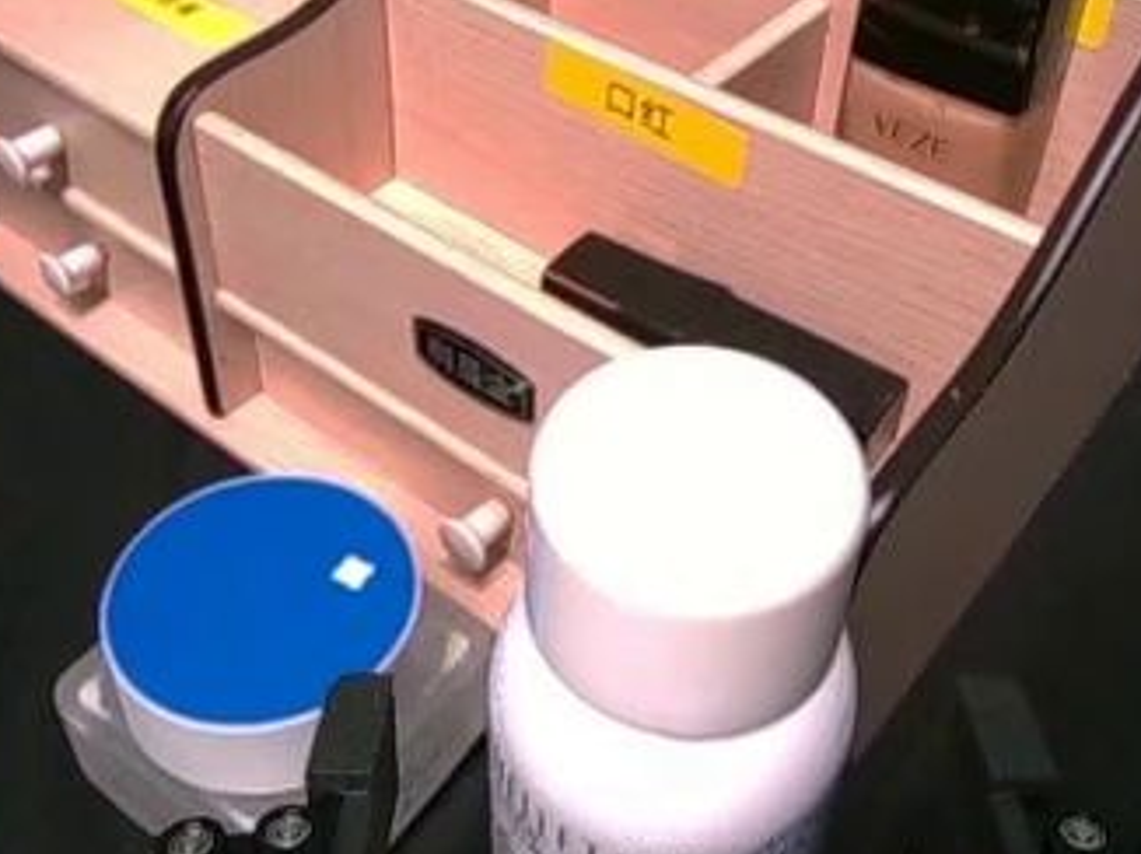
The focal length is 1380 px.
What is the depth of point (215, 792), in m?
0.224
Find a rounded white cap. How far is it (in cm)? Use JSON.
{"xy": [684, 593], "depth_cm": 13.3}
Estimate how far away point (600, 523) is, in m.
0.138
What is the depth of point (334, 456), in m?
0.325
